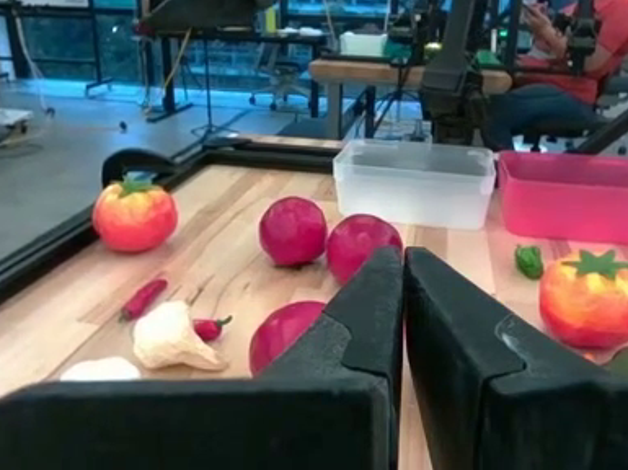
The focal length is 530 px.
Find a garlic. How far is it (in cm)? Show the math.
Location: (168, 345)
Edge pixels: (148, 367), (194, 334)
Apparent span = sqrt((194 - 148)**2 + (367 - 334)**2) = 57 px
Real span ~ 3.6 cm
Distance from the camera = focal length * real span / apparent span = 530 * 3.6 / 57 = 33.5 cm
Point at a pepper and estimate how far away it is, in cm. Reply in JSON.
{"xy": [149, 291], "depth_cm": 44.3}
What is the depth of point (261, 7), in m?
0.42
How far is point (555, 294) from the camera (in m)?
0.40
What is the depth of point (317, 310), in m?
0.33
